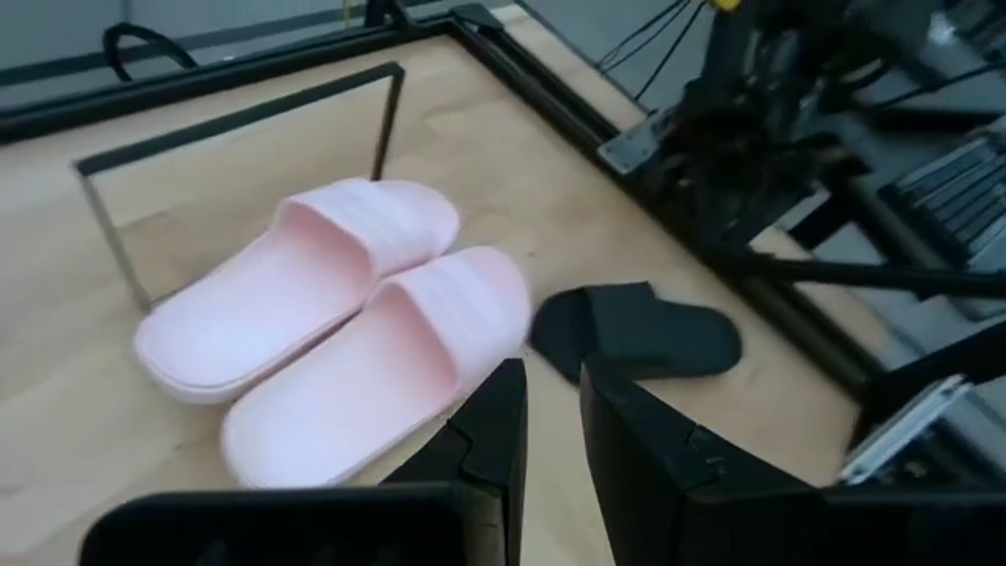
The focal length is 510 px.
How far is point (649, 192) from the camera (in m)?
0.65
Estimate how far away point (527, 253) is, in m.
0.55
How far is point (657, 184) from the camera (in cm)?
65.2
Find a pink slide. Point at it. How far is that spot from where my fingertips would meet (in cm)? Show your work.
Where the fingertips would meet: pixel (554, 377), depth ≈ 11.0 cm
Pink slide: pixel (357, 230), depth ≈ 35.2 cm
Ahead = object depth - fingertip depth = 35.2 - 11.0 = 24.2 cm
Right of the fingertips ≈ -11.4 cm
Down from the fingertips ≈ -5.9 cm
Total distance = sqrt(ahead^2 + right^2 + down^2) = sqrt(24.2^2 + (-11.4)^2 + (-5.9)^2) = 27.4 cm
